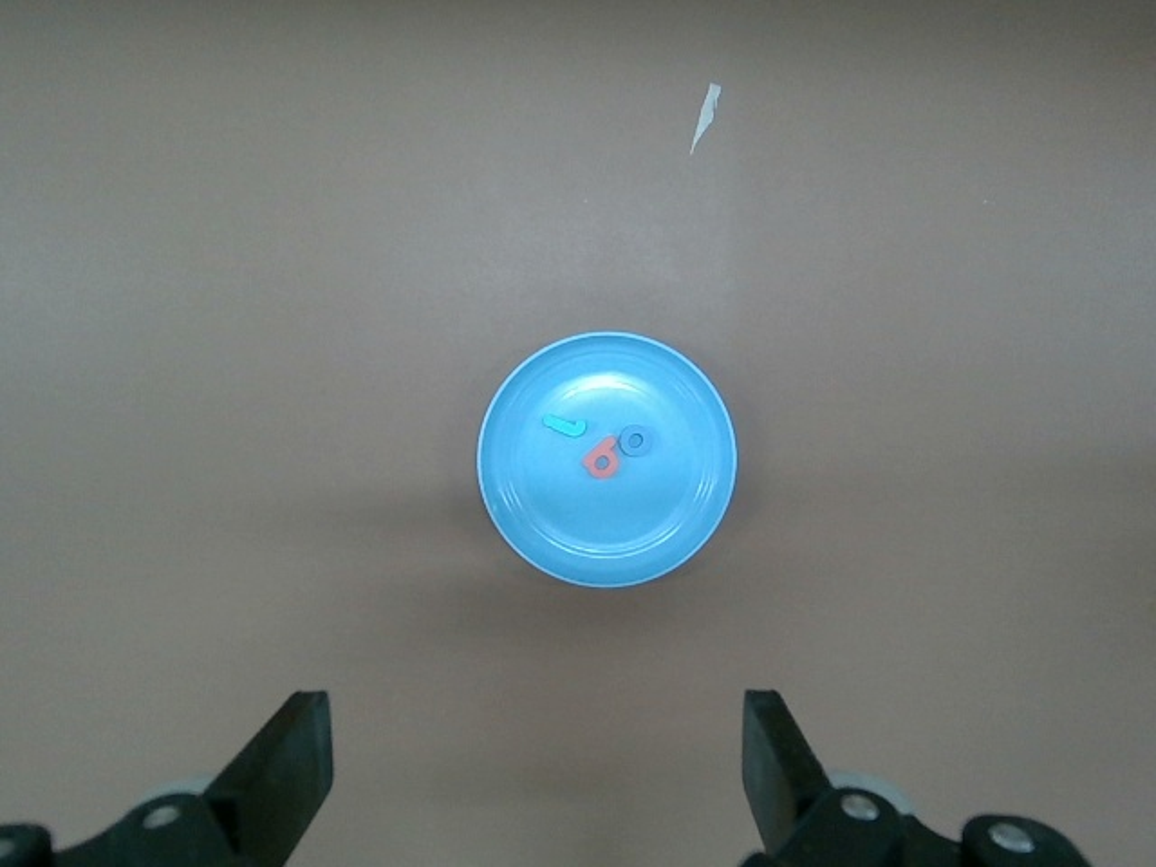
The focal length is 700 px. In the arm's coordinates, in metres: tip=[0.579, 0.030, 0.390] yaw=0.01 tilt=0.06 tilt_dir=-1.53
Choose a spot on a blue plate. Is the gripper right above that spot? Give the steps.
Blue plate: pixel (615, 535)
Going straight down, the gripper lands at: (570, 448)
Gap right in the image ≈ 0.034 m
Gap up in the image ≈ -0.070 m
Image right, in the arm's axes = (cos(yaw), sin(yaw)) = (cos(0.01), sin(0.01)) = (1.000, 0.010)
Image up, in the arm's axes = (-sin(yaw), cos(yaw)) = (-0.010, 1.000)
Move = gap right × image right + gap up × image up = 0.034 × (1.000, 0.010) + (-0.070) × (-0.010, 1.000) = (0.035, -0.070) m
Goal = tip + move = (0.579, 0.030) + (0.035, -0.070) = (0.614, -0.040) m
Distance to move = √(0.035² + (-0.070)²) = 0.078 m
Lined up (within 0.02 m)? 0.078 ≥ 0.02, so no
